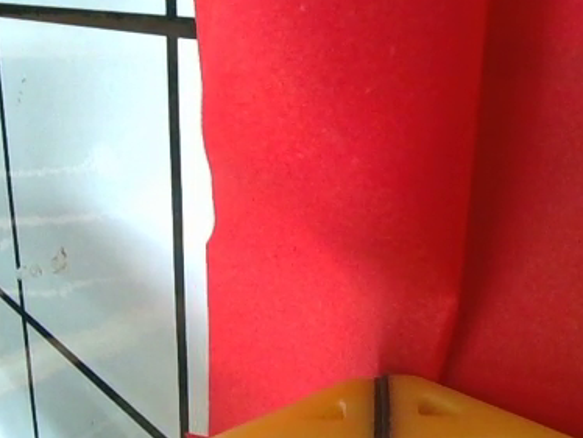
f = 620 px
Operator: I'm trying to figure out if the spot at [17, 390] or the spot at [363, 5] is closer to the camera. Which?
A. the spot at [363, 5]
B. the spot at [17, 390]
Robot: A
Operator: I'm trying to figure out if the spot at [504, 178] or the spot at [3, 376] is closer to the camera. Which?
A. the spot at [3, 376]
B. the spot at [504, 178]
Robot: B
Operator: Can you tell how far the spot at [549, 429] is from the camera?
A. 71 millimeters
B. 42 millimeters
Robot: A
